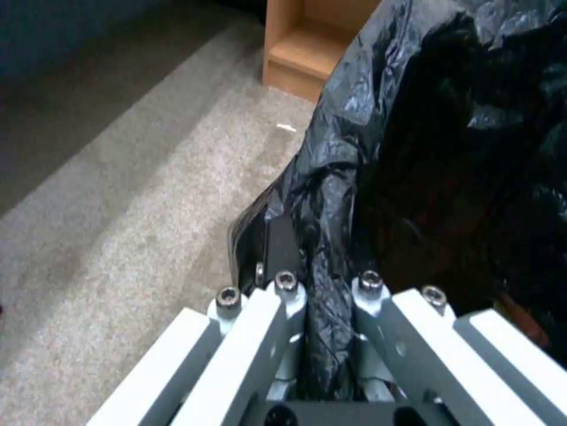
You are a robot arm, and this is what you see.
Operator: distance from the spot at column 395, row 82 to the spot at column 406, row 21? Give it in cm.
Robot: 2.5 cm.
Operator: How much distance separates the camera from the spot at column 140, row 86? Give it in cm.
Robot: 68.4 cm.
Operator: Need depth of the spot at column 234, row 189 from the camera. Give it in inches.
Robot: 21.1 in.
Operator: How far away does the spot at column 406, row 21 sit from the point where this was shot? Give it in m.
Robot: 0.136 m.
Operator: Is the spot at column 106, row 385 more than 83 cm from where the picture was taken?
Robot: No.
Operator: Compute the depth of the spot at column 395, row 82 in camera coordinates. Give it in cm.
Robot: 13.1 cm.
